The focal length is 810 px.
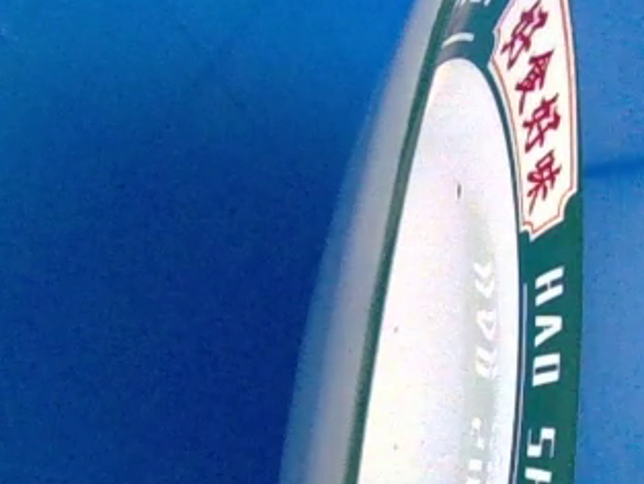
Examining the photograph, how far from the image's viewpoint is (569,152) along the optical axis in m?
0.183

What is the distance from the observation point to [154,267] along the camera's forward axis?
0.160 meters

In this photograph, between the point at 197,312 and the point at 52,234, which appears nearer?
the point at 52,234

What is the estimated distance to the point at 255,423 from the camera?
0.176 metres

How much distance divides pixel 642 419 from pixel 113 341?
0.139 m

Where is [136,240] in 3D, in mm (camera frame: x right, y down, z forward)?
(-37, 0, 158)

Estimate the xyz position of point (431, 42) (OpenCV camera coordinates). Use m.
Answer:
(0.010, -0.019, 0.077)

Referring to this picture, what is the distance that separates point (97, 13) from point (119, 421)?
0.079m

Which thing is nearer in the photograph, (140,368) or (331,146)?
(140,368)

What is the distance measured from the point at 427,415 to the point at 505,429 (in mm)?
38

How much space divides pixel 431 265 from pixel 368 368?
0.304 ft

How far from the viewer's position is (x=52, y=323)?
143 mm

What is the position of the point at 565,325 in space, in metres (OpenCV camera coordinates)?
(0.059, 0.020, 0.200)

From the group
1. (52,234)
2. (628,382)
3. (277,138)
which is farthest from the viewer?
(628,382)

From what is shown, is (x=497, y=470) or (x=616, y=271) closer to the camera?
(x=497, y=470)

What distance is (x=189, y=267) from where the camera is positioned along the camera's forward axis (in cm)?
16.6

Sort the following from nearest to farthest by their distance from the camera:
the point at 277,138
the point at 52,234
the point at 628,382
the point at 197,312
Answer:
the point at 52,234
the point at 197,312
the point at 277,138
the point at 628,382

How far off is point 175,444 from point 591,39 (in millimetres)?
146

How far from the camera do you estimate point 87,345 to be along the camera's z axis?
0.148m

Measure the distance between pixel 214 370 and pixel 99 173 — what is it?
0.048 m

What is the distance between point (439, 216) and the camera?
0.151m

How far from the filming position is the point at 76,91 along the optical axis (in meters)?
0.150

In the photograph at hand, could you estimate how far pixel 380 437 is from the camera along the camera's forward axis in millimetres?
144
